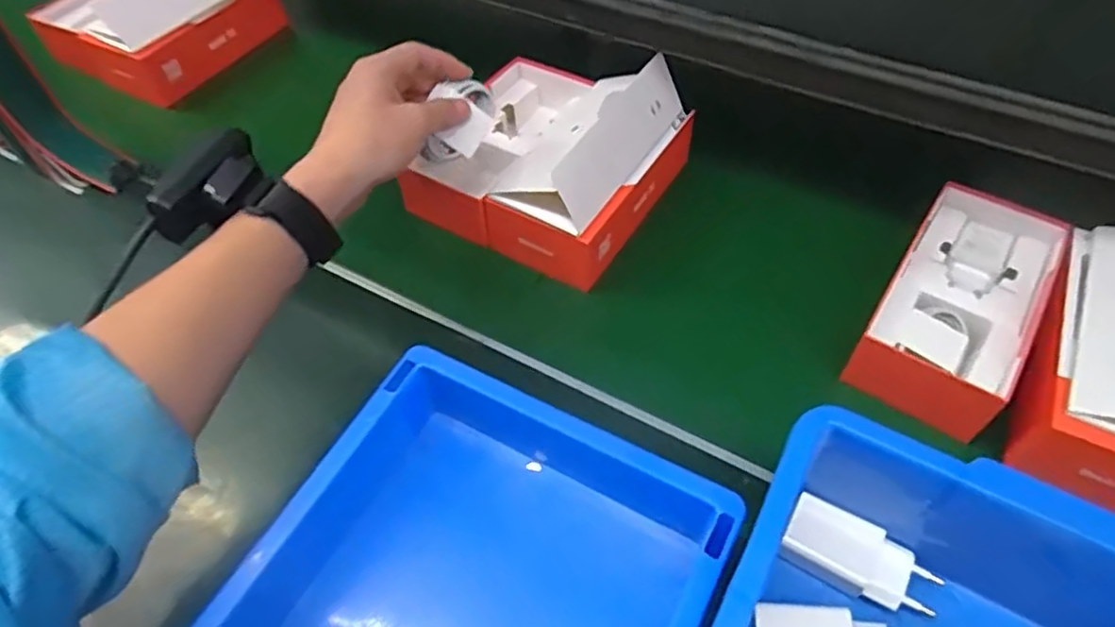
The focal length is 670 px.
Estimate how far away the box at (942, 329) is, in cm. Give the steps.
Opposite edges: (1021, 205), (912, 417)
Actual span ~ 16.7 cm
Span in the image = sqrt((1021 - 912)**2 + (417 - 205)**2) = 238 px
Depth = focal length * actual span / span in the image = 670 * 16.7 / 238 = 47.0 cm
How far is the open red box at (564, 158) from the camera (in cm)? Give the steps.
Opposite edges: (660, 54), (505, 257)
Actual span ~ 21.0 cm
Span in the image = sqrt((660 - 505)**2 + (257 - 54)**2) = 255 px
Depth = focal length * actual span / span in the image = 670 * 21.0 / 255 = 55.2 cm
